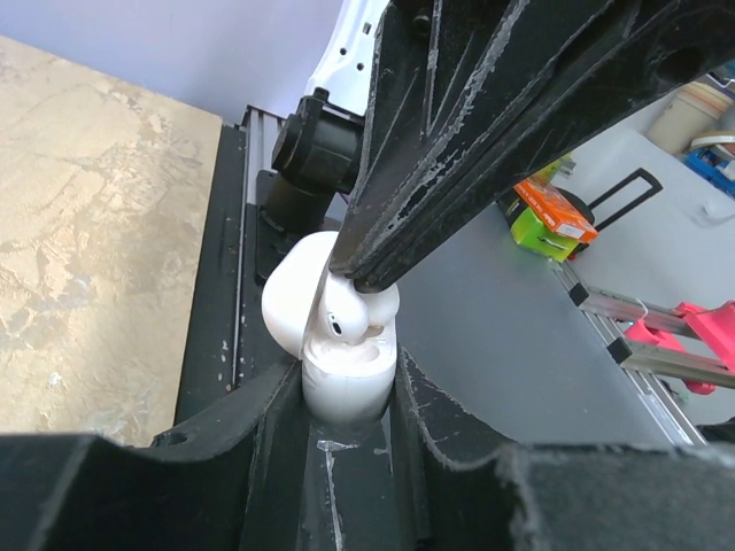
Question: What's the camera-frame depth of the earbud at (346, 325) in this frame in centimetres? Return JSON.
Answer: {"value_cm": 10.7}

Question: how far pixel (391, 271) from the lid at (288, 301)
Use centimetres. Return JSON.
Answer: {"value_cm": 2.5}

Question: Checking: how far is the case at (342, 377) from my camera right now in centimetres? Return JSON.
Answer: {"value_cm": 10.5}

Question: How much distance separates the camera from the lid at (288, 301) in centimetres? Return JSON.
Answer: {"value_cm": 10.6}

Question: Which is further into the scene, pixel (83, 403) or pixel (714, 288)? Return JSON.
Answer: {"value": "pixel (714, 288)"}

